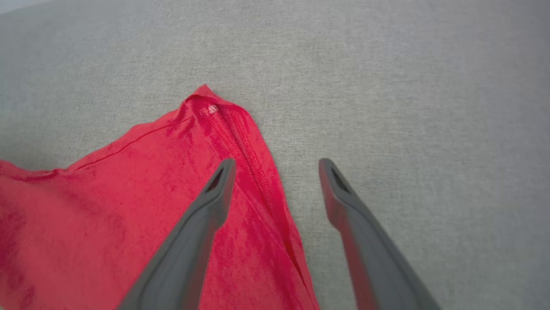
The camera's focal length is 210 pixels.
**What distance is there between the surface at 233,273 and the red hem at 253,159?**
8.7 centimeters

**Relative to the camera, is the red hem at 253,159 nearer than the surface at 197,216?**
no

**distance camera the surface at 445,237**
14.7 centimeters

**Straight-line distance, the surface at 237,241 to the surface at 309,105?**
12.8 centimeters

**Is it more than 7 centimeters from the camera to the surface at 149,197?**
yes

